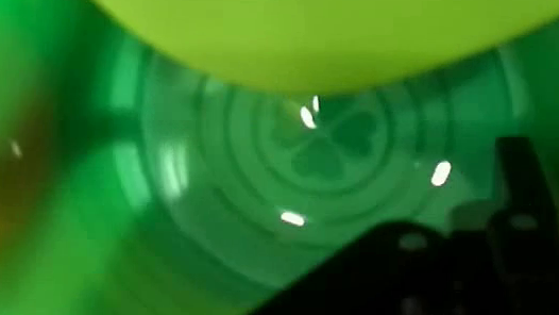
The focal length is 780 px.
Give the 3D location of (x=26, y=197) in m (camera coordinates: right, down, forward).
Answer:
(-0.050, 0.008, 0.170)

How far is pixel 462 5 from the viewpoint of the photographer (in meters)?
0.093

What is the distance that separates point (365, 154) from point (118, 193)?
0.056 m

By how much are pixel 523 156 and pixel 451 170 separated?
3.2 centimetres

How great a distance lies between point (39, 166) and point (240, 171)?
0.141 feet

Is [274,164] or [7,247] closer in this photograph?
[7,247]

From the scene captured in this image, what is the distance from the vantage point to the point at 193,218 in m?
0.192

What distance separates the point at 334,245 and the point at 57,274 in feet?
0.198

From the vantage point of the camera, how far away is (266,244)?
7.58 inches

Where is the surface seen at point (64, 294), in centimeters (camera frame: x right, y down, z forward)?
(-4.2, 2.7, 16.9)

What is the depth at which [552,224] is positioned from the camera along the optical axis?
12.4cm

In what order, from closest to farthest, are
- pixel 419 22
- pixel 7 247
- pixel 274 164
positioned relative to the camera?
pixel 419 22, pixel 7 247, pixel 274 164

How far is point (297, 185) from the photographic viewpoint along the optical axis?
0.189 meters

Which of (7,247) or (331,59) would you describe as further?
(7,247)

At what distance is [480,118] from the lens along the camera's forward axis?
0.575 ft

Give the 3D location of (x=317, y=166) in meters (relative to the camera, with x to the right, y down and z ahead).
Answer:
(0.009, 0.002, 0.187)

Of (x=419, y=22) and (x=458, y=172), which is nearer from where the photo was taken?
(x=419, y=22)

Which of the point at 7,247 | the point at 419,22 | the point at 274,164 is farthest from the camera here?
the point at 274,164

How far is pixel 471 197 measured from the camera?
0.595ft

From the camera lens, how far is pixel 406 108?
179 mm

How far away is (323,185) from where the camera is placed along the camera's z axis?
18.8cm

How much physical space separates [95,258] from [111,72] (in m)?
0.040
